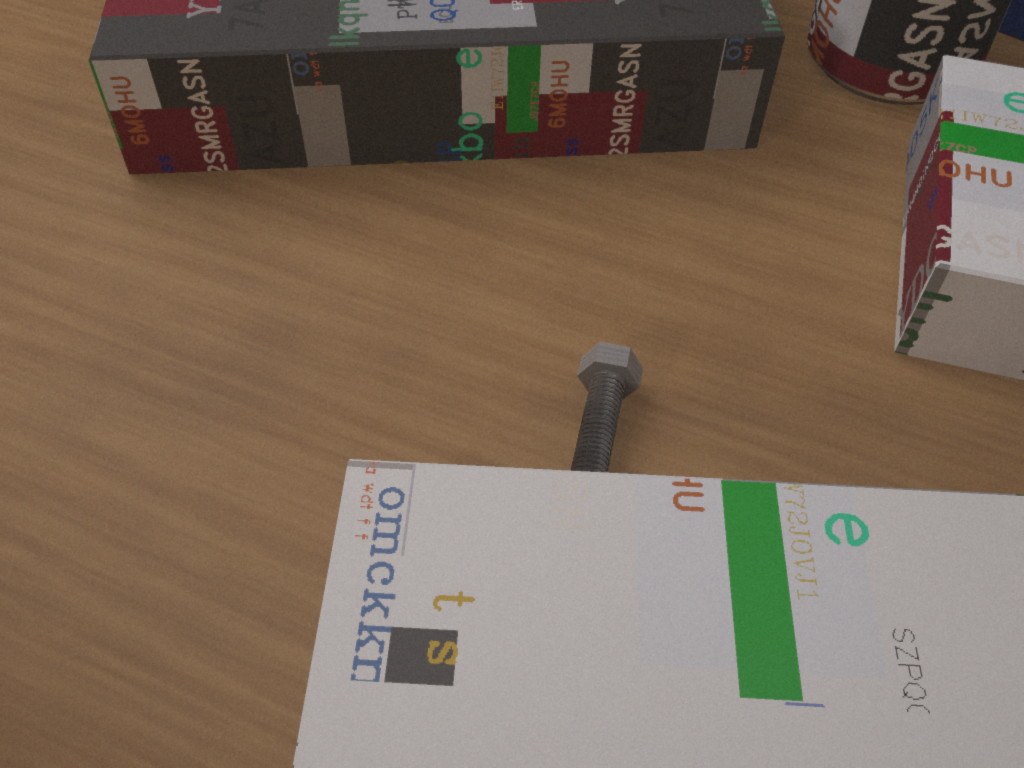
Seen from the camera, the bolt located at (603, 402) lies at a depth of 22.5 cm.
Seen from the camera, the spot at pixel (518, 604) lies at a depth of 17.4 cm.
Seen from the camera, the spot at pixel (190, 526) lies at a depth of 21.5 cm.
